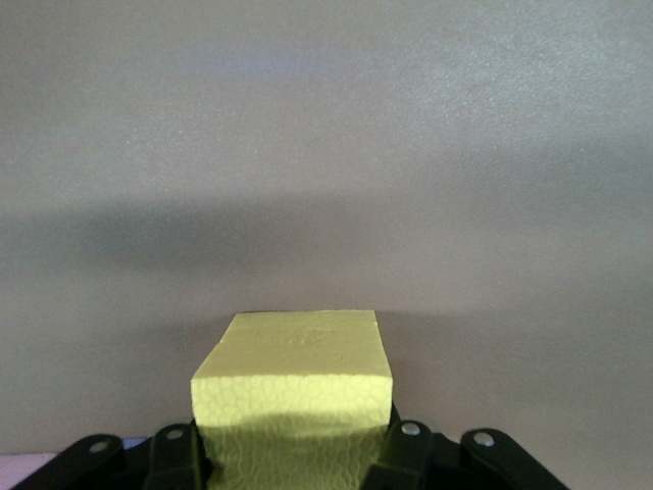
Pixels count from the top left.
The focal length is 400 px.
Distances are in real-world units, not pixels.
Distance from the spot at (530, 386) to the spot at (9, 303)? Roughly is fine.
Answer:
24 cm
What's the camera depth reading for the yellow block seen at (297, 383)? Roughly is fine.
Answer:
11 cm
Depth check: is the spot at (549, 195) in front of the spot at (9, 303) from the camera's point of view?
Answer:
yep
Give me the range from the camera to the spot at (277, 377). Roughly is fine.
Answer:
11 cm
